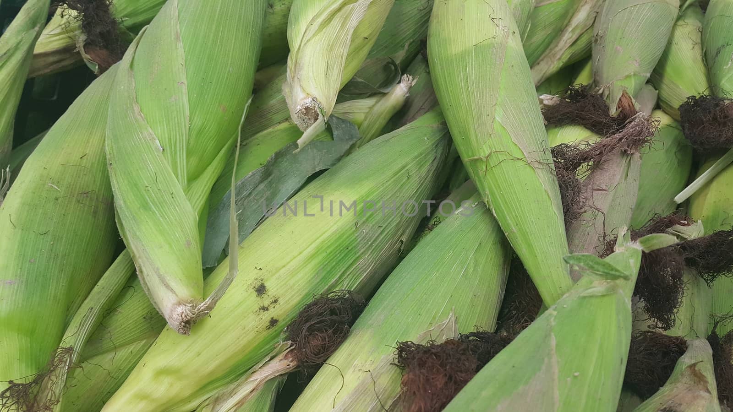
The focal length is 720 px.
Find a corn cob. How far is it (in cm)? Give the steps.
Pixel: (411, 313)
Edge pixels: (319, 409), (498, 225)
Size in pixels = sqrt((498 - 319)^2 + (409 - 225)^2) = 257 px
Physical size ≈ 14.5 cm
Depth = focal length * physical size / size in pixels = 720 * 14.5 / 257 = 40.6 cm
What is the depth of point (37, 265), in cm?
40.4
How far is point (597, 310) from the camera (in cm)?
34.1
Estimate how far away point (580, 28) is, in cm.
56.1
